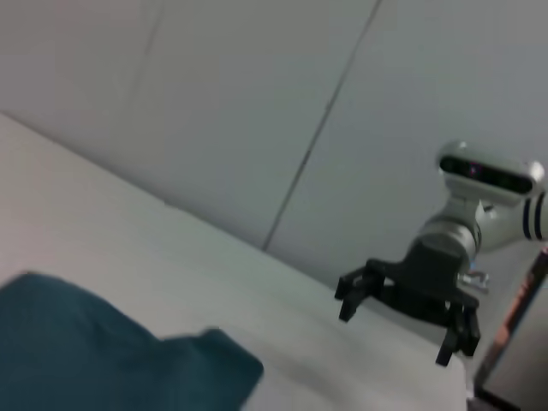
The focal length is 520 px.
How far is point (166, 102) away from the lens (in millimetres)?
1026

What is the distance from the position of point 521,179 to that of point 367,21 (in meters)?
0.487

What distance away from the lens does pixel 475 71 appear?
847mm

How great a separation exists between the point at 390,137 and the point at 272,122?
0.216 m

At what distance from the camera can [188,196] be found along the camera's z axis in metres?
1.025

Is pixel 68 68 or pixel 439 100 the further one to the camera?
pixel 68 68

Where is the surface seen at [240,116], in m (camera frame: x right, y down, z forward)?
(-0.053, -0.175, 0.982)

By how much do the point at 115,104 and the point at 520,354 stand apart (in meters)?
2.014

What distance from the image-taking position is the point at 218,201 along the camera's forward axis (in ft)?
3.305

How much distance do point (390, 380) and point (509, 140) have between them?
0.445 m

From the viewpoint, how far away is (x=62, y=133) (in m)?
1.100

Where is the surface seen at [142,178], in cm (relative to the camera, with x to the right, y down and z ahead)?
(-25.3, -6.2, 105.2)

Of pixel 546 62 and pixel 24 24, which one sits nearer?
pixel 546 62

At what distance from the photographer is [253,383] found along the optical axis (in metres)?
0.486

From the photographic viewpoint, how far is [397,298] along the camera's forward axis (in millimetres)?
497

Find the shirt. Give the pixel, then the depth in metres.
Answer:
(86,351), 0.418 metres

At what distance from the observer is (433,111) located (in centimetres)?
87.3

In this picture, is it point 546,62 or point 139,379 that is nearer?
point 139,379
